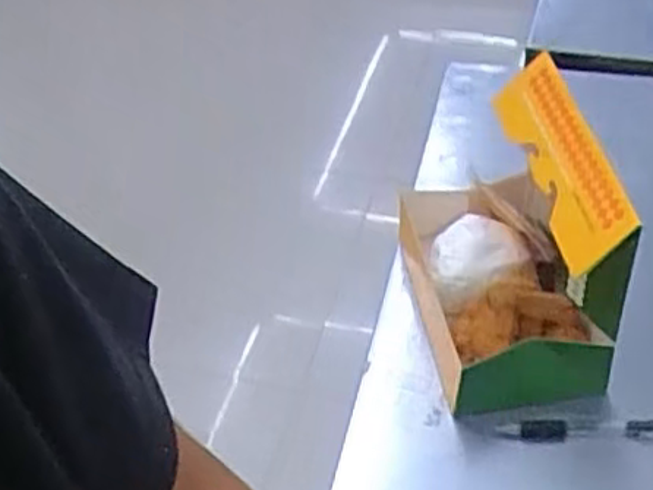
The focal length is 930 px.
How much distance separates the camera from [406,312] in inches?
27.61

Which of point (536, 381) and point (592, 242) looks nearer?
point (592, 242)

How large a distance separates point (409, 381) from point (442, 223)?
0.126m

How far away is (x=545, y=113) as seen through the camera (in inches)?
23.76

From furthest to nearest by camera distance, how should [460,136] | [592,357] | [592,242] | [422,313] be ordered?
[460,136]
[422,313]
[592,357]
[592,242]

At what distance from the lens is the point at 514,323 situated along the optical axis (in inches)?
24.71

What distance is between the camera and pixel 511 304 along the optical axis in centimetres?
62.2

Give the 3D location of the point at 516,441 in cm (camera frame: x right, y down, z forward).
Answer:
(12.6, 13.0, 61.4)

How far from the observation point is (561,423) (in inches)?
24.41

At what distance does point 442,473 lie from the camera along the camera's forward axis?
59.9 centimetres

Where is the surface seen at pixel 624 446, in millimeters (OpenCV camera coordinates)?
(195, 132, 604)

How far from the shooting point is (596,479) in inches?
22.91

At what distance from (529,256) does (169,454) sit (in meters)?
0.354

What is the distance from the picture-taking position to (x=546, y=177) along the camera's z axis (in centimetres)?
58.7

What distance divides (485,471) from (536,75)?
0.856 feet

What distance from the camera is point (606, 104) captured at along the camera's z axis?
2.890 ft

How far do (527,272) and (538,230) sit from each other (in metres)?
0.031

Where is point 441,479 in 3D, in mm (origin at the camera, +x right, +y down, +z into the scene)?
(74, 152, 596)

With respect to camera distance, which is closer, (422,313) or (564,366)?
(564,366)

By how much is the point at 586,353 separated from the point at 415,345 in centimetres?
12.9

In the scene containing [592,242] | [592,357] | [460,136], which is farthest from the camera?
[460,136]

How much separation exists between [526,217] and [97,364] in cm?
38.9

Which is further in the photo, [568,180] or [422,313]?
[422,313]
